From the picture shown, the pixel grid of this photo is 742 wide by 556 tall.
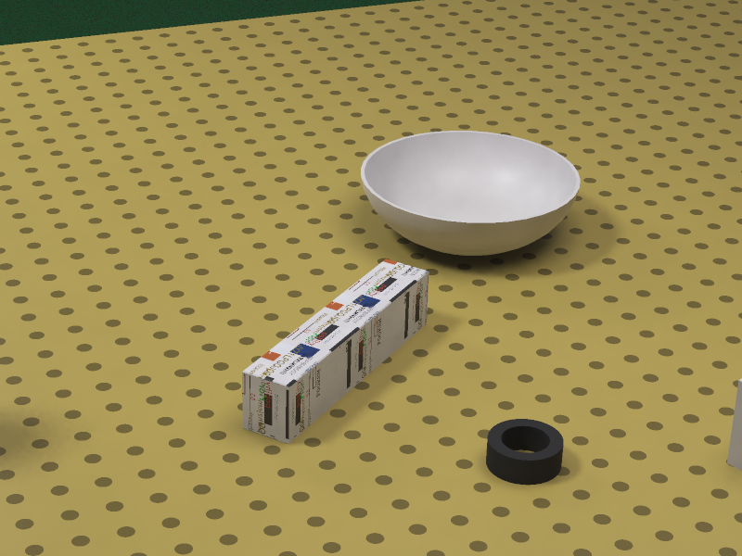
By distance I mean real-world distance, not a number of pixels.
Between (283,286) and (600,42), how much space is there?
632 millimetres

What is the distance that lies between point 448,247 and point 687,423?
26.6 centimetres

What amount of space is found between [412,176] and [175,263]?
0.226m

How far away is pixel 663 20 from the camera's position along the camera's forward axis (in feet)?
6.446

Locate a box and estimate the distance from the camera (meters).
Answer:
[334, 350], 1.239 meters

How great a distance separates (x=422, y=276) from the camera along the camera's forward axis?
1.335 meters

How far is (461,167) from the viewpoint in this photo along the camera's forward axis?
1.554m

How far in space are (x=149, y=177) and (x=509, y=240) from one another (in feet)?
1.131

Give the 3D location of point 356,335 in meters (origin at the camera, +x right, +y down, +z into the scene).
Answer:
(-0.010, 0.040, 1.263)

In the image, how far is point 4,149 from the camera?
1623mm

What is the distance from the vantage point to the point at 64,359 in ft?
4.284

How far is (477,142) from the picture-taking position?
155.3 centimetres

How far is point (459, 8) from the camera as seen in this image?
1981 millimetres

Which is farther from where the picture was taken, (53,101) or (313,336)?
(53,101)

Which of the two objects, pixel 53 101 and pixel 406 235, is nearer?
pixel 406 235

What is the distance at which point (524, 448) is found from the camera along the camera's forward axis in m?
1.217

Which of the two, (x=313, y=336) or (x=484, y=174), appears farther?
(x=484, y=174)

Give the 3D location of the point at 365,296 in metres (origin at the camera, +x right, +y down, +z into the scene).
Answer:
(-0.004, 0.013, 1.305)
